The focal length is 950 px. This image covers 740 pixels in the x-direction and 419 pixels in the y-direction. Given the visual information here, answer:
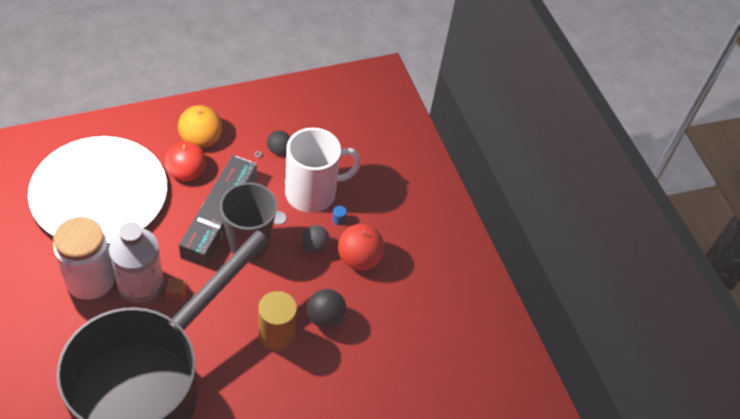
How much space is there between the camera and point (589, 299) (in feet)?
4.671

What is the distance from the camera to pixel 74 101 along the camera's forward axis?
8.600 ft

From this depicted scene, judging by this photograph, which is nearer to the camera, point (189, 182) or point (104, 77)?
point (189, 182)

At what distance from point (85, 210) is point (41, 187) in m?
0.077

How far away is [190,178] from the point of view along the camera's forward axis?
4.780 ft

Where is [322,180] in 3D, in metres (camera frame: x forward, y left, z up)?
(1.407, 0.071, 0.044)

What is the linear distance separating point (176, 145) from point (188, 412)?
0.430m

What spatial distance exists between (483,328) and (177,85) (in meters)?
1.582

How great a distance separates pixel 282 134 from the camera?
1.503 m

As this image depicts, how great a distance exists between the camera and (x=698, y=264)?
1146 mm

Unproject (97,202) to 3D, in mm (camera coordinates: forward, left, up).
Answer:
(1438, 415, 11)

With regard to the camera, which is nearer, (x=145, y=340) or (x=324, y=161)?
(x=145, y=340)

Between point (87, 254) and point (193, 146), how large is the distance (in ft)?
0.895

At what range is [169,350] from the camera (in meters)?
1.306

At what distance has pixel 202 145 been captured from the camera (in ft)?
4.897

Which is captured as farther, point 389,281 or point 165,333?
point 389,281

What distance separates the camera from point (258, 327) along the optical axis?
131.6cm
